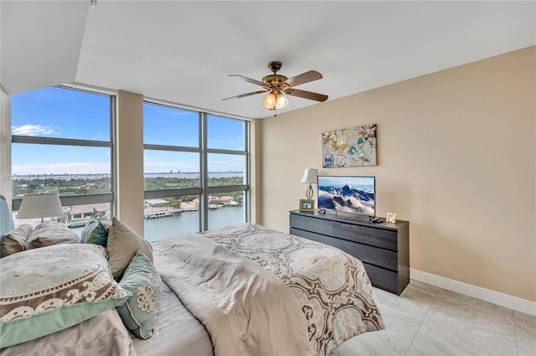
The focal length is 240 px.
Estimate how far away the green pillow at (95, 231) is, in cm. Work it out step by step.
Edge pixels: (101, 218), (96, 244)
Physical size ≈ 17.3 cm
Size in pixels = √((101 − 96)² + (244 − 218)²) = 26 px
Distance = focal length × physical size ÷ size in pixels = 240 × 17.3 ÷ 26 = 159.7 cm
